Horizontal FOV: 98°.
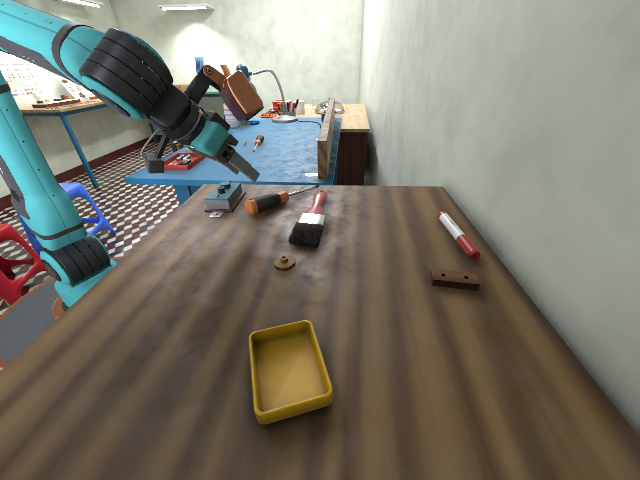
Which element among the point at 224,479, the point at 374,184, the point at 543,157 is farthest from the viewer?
the point at 374,184

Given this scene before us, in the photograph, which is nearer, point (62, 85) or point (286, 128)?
point (286, 128)

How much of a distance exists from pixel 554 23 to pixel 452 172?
319mm

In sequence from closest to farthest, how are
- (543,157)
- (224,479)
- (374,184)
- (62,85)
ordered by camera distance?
(224,479), (543,157), (374,184), (62,85)

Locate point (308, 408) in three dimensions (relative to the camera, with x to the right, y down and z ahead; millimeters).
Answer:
(-10, 149, 248)

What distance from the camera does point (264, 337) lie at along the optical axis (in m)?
0.312

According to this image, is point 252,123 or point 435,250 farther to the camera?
point 252,123

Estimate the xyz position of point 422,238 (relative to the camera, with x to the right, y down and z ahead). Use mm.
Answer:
(181, -3, 493)

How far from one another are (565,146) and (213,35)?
4.952 m

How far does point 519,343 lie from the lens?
311 mm

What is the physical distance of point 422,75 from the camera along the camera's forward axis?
35.23 inches

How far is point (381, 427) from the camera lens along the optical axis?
24.2 cm

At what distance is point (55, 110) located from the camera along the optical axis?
2629mm

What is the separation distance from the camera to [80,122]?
3.463 m

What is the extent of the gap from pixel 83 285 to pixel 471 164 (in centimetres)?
114.0

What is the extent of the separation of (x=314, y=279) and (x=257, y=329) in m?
0.110

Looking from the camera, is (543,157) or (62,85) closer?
(543,157)

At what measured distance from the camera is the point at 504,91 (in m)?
0.444

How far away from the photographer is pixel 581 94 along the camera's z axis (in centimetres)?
30.1

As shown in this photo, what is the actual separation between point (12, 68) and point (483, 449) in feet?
14.497

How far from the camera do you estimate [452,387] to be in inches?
10.66

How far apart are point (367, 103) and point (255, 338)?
2858 millimetres

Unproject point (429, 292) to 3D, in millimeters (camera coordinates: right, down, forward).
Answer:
(149, 71, 380)
